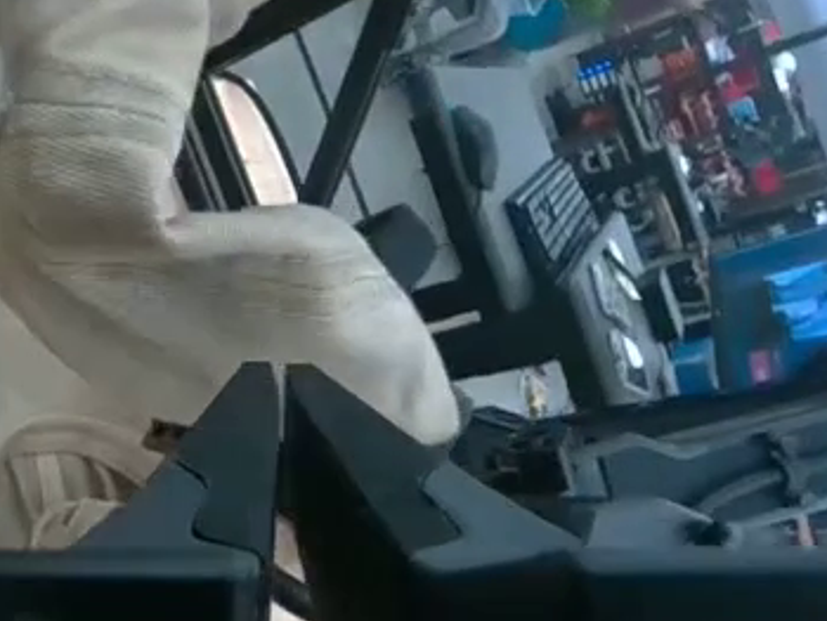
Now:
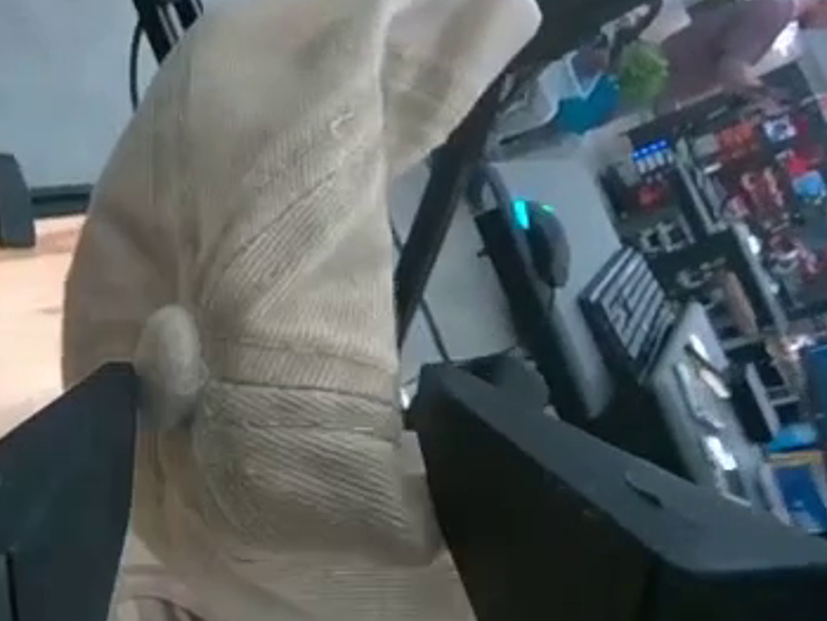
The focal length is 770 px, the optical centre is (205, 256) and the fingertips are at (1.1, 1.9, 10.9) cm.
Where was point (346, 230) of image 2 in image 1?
out of view
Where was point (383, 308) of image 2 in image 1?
[185, 59]
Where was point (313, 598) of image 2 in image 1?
[109, 299]
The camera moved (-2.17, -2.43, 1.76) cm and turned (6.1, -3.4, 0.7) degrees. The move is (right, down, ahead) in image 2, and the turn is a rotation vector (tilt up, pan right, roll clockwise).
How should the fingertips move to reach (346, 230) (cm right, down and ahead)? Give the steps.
Match in image 1: out of view, so can't triangulate
Estimated depth ≈ 10.8 cm
Right of the camera = (x - centre x) * depth / focal length = (346 - 205) * 10.8 / 770 = 2.0 cm
Down from the camera = (y - centre y) * depth / focal length = (230 - 256) * 10.8 / 770 = -0.4 cm
Offset = (right, down, depth) - fingertips = (2.0, -0.4, 10.8) - (1.1, 1.9, 10.9) = (0.9, -2.3, -0.1) cm
Between the fingers? no
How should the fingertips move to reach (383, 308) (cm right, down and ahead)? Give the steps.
Match in image 1: (185, 59)
Lens distortion: small
With the camera's turn undone = (185, 59) rotated by (-6.1, 3.4, -0.7) degrees = (229, 144)
Shift in y = 144 - 308 = -164 px
Pixels from centre = 144 - 256 = -112 px
Depth = (focal length * move down - pixels from centre * move ahead) / shift = (770 * (-2.43) - (-112) * 1.76) / (-164) = (-1871.1 - (-197.12)) / (-164) = -1673.98 / (-164) = 10.2 cm
Right of the camera = (x - centre x) * depth / focal length = (383 - 205) * 10.2 / 770 = 2.4 cm
Down from the camera = (y - centre y) * depth / focal length = (308 - 256) * 10.2 / 770 = 0.7 cm
Offset = (right, down, depth) - fingertips = (2.4, 0.7, 10.2) - (1.1, 1.9, 10.9) = (1.3, -1.2, -0.7) cm
Between the fingers? maybe
